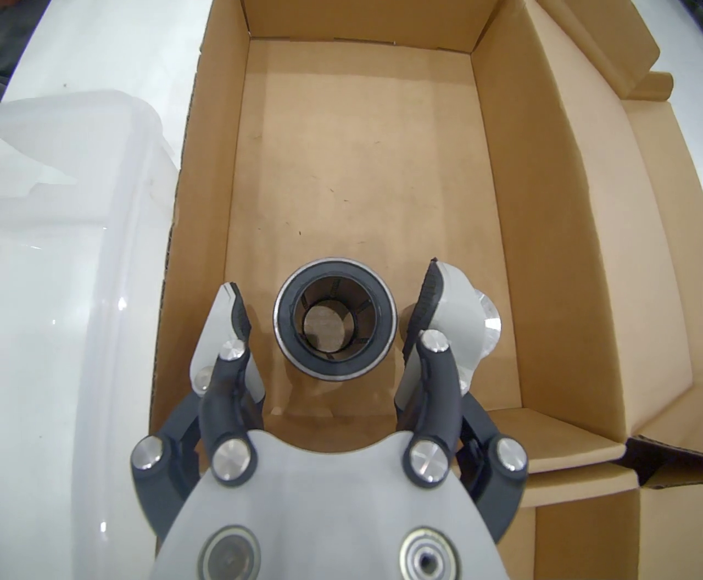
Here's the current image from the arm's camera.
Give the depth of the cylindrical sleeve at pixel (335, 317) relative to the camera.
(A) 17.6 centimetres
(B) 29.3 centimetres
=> (A)
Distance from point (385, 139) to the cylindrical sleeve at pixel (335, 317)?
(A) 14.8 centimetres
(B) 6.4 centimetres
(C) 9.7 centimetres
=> (A)
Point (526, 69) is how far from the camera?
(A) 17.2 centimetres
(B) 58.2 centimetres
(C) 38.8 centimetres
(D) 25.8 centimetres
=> (A)
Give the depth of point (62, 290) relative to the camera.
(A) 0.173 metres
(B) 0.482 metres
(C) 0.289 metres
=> (A)
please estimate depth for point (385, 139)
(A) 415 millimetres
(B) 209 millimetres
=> (B)
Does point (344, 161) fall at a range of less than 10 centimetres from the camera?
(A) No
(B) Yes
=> (A)
